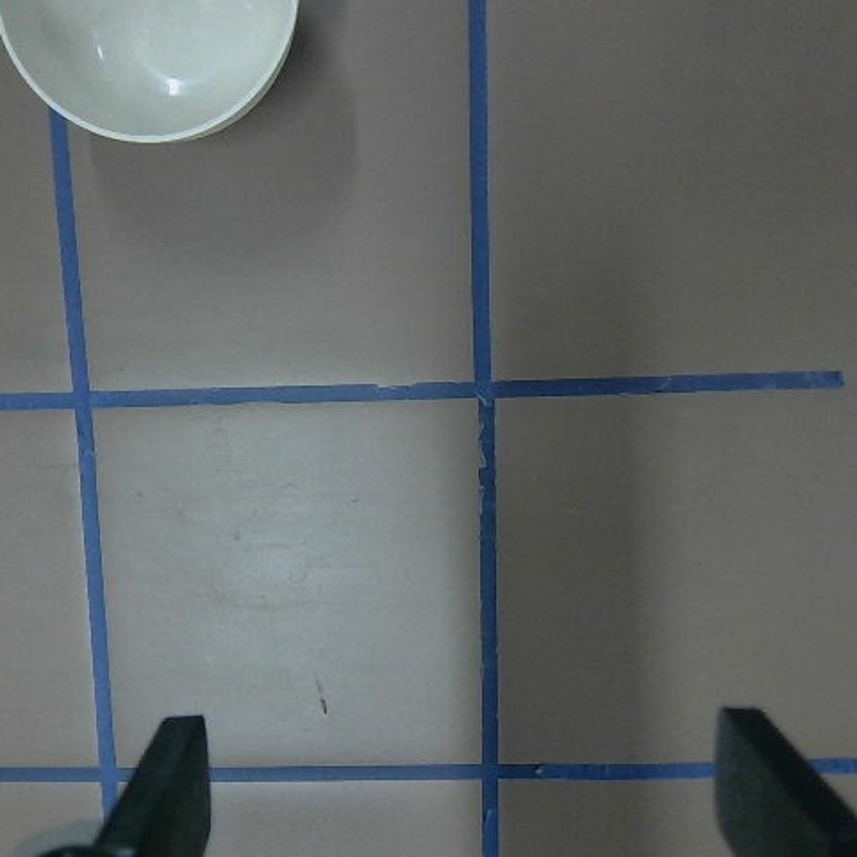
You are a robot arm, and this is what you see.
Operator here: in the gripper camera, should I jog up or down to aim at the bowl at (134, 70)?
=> up
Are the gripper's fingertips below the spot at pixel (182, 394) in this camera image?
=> yes
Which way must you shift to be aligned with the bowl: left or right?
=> left
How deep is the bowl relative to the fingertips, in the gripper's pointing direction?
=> 33.5 cm
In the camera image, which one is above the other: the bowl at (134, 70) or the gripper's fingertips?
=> the bowl at (134, 70)
